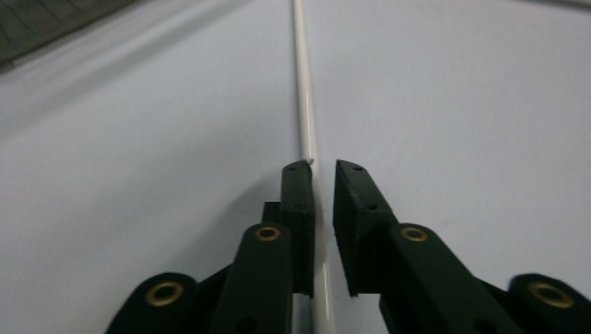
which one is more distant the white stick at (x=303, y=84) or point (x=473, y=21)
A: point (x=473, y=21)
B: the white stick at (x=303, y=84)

A

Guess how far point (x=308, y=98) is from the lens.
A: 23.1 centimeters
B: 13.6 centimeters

B

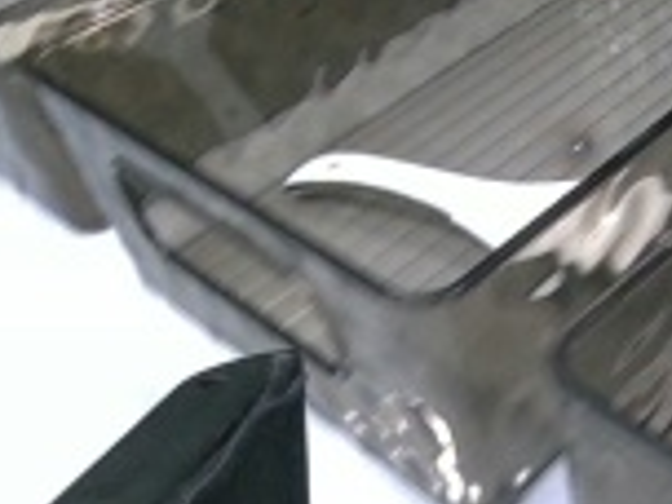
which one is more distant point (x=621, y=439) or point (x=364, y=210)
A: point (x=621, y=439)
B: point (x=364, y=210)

B

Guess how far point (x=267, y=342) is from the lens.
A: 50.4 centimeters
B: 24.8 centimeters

B

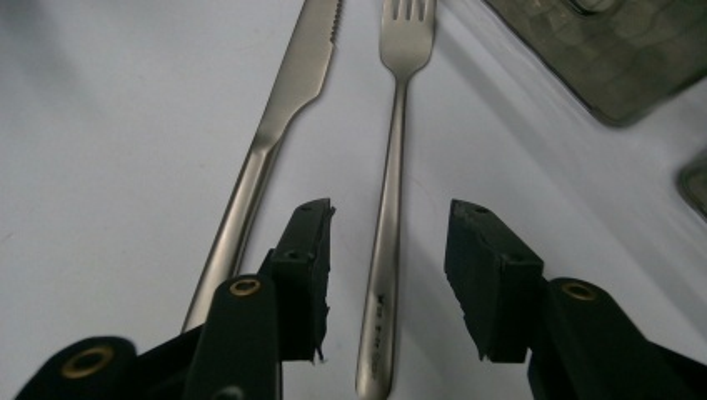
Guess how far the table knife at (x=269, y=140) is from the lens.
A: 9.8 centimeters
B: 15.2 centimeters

B

